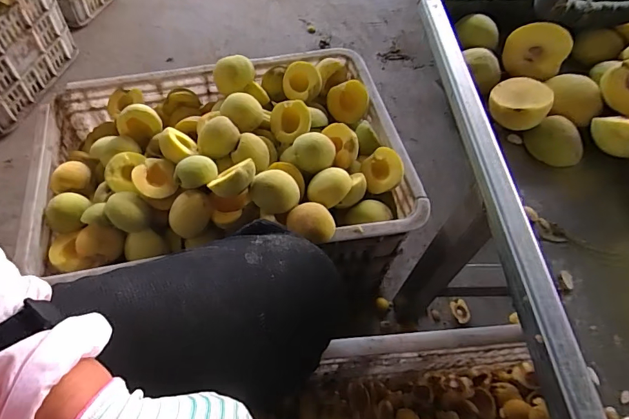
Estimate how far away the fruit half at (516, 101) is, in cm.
45.4
